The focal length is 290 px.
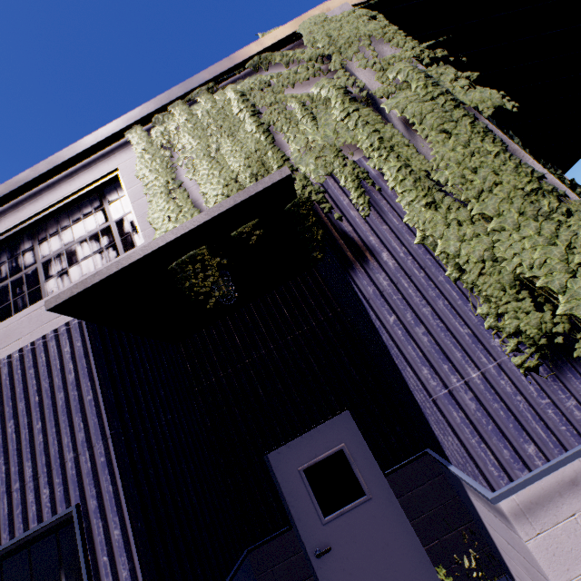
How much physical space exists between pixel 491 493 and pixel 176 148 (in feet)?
17.3

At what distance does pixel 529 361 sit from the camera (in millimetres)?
2531

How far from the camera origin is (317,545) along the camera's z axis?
4180 mm

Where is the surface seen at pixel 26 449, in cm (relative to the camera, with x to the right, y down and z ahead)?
(-287, 173, 316)

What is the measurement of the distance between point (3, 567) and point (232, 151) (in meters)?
5.24

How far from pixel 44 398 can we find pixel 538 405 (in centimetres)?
499

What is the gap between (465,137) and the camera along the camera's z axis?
3.04m

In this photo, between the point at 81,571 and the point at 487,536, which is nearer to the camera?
the point at 81,571

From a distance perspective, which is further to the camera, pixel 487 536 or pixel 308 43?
pixel 308 43

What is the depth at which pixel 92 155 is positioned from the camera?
4531 mm

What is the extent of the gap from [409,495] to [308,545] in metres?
1.64

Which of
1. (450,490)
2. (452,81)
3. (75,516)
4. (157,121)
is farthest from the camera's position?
(157,121)

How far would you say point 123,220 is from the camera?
418 centimetres

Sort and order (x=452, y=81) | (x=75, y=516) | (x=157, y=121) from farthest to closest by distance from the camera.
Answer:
(x=157, y=121)
(x=452, y=81)
(x=75, y=516)

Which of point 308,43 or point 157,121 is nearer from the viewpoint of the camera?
point 308,43

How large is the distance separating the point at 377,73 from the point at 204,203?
2.74 m

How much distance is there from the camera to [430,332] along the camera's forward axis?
2.79m

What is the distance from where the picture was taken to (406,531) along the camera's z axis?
4.05 metres

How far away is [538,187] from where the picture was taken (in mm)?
2730

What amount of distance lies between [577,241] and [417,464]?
11.1 feet

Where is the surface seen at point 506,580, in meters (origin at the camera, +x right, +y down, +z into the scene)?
(2.62, 3.52, 3.53)

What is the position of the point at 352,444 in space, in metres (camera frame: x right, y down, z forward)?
(0.96, 2.39, 4.51)

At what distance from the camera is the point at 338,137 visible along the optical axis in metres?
3.76
